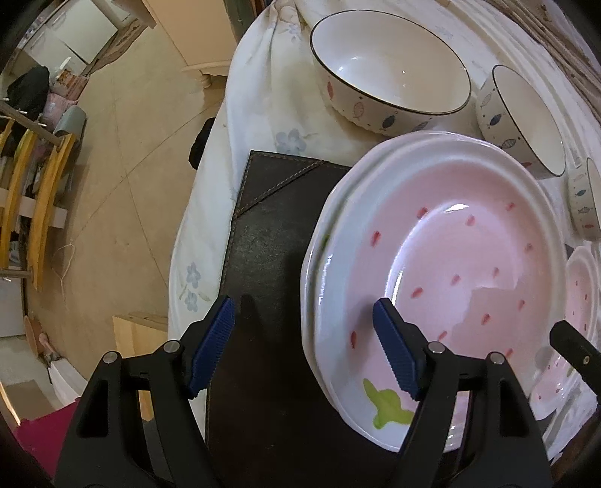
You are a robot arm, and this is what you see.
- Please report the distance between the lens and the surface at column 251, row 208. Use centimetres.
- 14.1 cm
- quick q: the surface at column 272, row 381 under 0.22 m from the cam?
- Yes
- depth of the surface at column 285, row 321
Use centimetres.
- 13.3 cm
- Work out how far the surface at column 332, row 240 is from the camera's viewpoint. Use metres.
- 0.096 m
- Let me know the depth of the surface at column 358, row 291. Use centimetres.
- 10.6 cm
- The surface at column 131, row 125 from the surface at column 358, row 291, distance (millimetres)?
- 1076 mm
